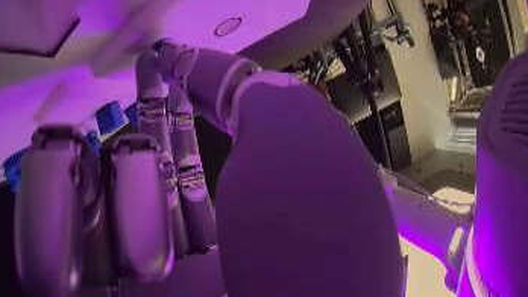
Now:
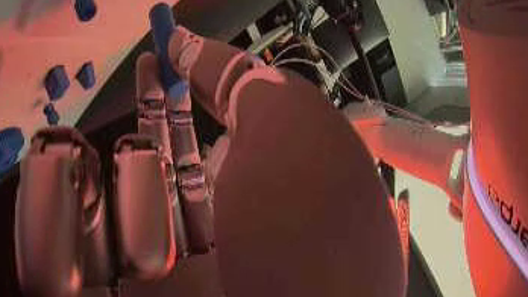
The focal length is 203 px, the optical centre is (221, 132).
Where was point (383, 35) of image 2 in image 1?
[396, 96]
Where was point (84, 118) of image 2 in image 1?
[110, 139]
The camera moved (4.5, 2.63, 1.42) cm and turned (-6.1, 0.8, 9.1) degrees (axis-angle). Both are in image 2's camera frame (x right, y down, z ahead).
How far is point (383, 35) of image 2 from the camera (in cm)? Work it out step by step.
Match in image 1: (396, 96)
Lens distortion: too large to triangulate
Depth ≈ 108.2 cm
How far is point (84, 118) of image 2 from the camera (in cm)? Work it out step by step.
Match in image 1: (110, 139)
Lens distortion: too large to triangulate
Depth ≈ 32.0 cm
